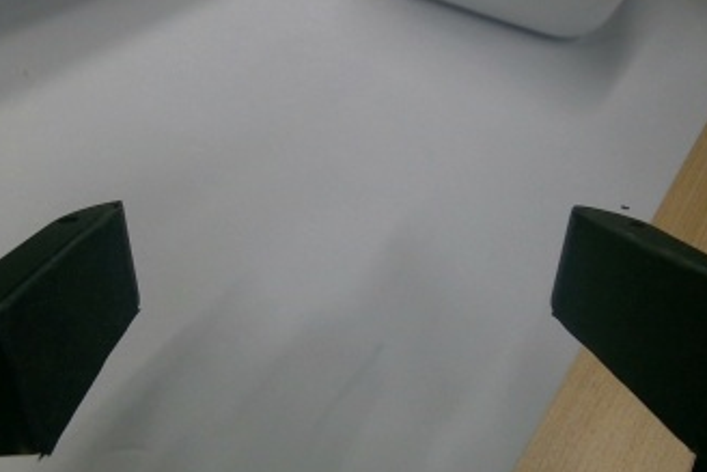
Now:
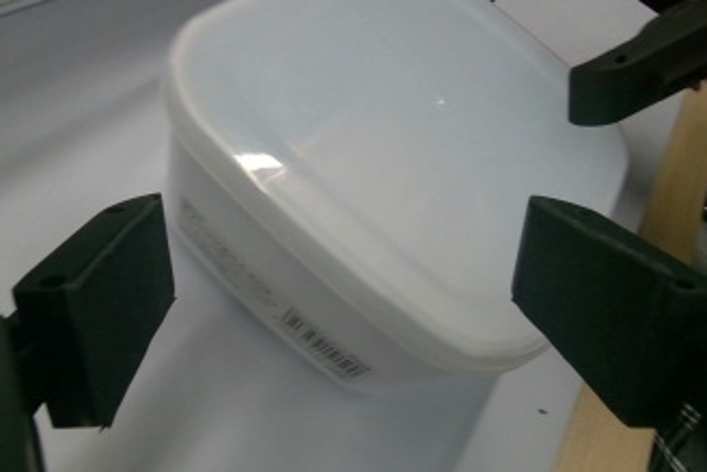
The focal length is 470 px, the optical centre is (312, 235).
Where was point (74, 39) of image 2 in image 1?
out of view
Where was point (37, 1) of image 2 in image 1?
out of view
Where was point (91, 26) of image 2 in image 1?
out of view
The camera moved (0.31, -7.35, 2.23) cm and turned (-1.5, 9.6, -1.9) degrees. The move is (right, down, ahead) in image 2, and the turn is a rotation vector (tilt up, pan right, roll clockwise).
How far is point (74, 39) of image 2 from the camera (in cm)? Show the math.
Same point in image 1: out of view, so can't triangulate
Depth ≈ 19.0 cm
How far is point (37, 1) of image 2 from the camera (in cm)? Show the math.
Same point in image 1: out of view, so can't triangulate
Depth ≈ 18.9 cm
